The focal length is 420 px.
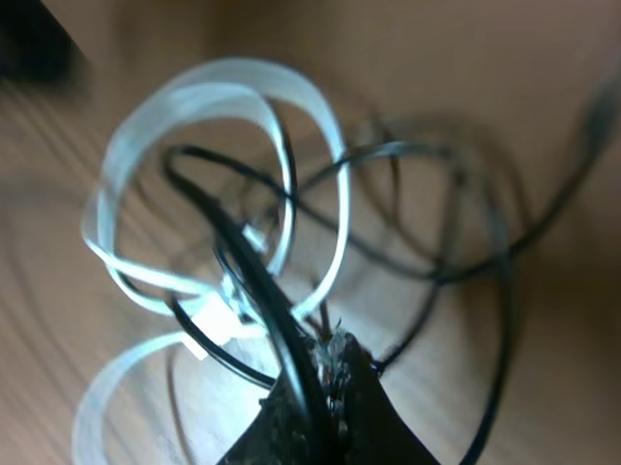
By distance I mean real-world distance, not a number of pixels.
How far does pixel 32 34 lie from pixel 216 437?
15.8 centimetres

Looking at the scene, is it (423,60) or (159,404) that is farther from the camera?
(159,404)

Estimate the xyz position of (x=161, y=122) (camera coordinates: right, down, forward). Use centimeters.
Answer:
(-6.9, -5.1, 19.5)

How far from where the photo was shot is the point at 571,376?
5.27 inches

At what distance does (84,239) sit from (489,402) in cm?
18.9

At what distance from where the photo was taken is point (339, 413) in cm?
6.4

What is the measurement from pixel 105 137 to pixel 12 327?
0.358ft

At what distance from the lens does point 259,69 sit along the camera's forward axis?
0.18 metres

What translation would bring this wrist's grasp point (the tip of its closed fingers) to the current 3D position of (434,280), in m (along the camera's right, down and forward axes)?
(0.043, -0.017, 0.055)

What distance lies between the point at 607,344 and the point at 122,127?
0.22 m

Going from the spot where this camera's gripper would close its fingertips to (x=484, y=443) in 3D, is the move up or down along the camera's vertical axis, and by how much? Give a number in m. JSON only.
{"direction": "down", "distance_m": 0.037}

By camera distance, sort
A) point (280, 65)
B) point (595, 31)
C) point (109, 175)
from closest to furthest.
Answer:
1. point (595, 31)
2. point (280, 65)
3. point (109, 175)

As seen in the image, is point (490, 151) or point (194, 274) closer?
point (490, 151)

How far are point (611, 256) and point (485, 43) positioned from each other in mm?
85

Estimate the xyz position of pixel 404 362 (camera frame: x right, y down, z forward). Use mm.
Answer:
(34, 47, 151)

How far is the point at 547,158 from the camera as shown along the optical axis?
0.463 ft

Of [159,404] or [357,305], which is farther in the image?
[159,404]

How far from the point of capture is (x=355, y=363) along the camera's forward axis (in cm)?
8.0

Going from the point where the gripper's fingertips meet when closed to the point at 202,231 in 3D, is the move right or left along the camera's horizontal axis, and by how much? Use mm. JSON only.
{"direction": "left", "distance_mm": 48}

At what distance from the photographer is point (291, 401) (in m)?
0.07

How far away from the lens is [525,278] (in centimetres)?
14.1

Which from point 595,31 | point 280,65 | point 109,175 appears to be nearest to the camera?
point 595,31

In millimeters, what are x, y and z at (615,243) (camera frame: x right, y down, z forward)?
(98, 4, 133)

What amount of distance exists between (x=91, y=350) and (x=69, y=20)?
17.0cm

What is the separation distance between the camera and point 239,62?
0.602 ft

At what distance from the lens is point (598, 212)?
0.14 metres

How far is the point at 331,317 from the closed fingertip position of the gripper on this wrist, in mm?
67
